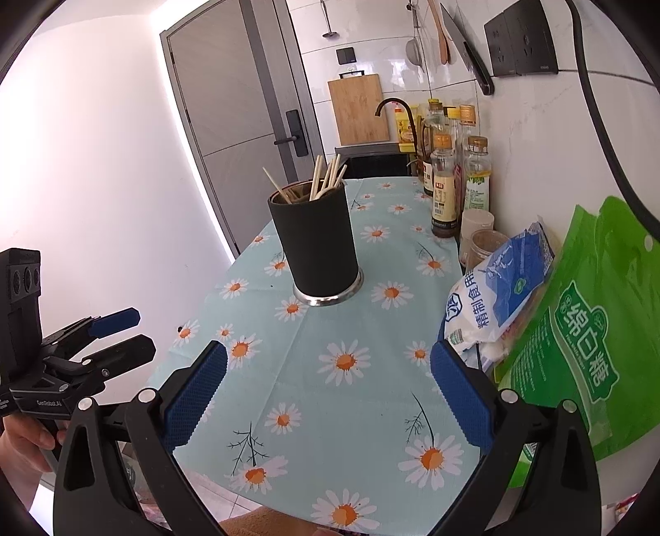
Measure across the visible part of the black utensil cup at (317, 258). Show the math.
Physical size ≈ 19.2 cm
Opposite edges: (304, 182), (326, 304)
Size in pixels = sqrt((326 - 304)^2 + (304 - 182)^2) = 124 px
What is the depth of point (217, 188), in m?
1.61
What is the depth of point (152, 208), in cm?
127.5
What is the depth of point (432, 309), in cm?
33.1
